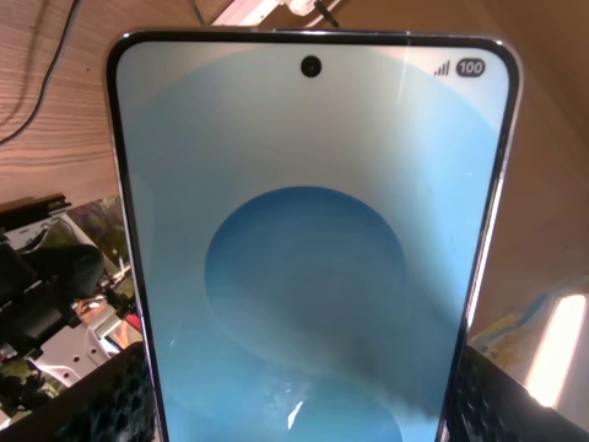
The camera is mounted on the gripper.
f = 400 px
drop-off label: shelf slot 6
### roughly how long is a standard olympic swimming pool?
about 50 metres

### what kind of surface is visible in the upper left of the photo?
it's a brown surface with a wood grain look.

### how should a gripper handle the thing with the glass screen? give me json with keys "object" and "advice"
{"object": "phone", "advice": "hold it gently by the side edges and avoid pressing on the screen"}

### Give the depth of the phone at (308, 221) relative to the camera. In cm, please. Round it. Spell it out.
Eight centimetres

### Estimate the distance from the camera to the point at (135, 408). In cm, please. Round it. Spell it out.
Eight centimetres

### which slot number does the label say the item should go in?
the label says it should go in slot 6.

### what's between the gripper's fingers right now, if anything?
the gripper has a phone between its dark textured fingers.

